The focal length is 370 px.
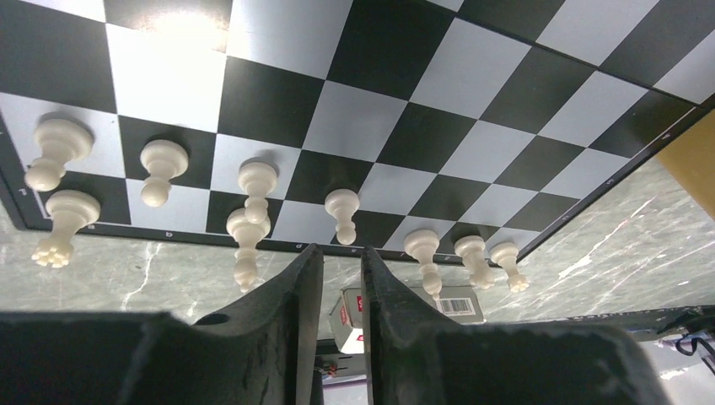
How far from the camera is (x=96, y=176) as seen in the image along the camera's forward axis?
0.14 m

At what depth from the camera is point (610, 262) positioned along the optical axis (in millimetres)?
314

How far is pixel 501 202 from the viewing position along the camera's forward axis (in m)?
0.19

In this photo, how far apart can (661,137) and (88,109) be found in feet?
0.77

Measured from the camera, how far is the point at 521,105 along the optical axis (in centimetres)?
14.0

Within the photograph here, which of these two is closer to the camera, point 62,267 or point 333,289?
point 62,267

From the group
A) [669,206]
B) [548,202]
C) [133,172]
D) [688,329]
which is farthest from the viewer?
[688,329]

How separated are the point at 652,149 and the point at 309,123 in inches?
6.50

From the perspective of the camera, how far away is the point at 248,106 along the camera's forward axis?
125 millimetres

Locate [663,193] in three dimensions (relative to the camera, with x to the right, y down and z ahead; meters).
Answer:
(0.203, -0.007, 0.238)

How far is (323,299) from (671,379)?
3.628ft

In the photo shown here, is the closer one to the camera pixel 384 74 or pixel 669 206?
pixel 384 74

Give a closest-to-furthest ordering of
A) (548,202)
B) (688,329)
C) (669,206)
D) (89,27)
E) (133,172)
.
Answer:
(89,27)
(133,172)
(548,202)
(669,206)
(688,329)

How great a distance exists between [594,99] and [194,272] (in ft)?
0.77

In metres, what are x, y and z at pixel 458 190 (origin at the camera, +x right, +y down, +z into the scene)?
(0.049, -0.007, 0.176)

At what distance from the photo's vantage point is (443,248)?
0.22 meters

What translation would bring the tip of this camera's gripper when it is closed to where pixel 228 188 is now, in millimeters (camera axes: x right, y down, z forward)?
(-48, -24, 5)

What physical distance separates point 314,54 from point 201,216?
9.3 cm

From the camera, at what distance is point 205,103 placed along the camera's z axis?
0.398 feet

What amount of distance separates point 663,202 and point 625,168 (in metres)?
0.10

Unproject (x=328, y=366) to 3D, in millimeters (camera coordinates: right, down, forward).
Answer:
(-31, 176, 396)

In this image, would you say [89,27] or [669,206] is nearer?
[89,27]

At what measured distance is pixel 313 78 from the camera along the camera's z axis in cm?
11.9

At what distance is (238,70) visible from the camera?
0.11m

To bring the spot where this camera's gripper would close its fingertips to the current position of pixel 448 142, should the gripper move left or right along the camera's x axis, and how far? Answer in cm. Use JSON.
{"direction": "right", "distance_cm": 4.4}

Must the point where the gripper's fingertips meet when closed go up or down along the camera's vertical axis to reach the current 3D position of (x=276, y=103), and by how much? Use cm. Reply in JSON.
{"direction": "up", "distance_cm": 5.2}

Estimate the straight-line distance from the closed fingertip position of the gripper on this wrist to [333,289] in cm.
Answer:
13.9
